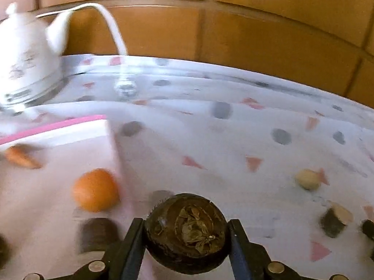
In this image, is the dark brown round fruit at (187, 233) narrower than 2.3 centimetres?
Nope
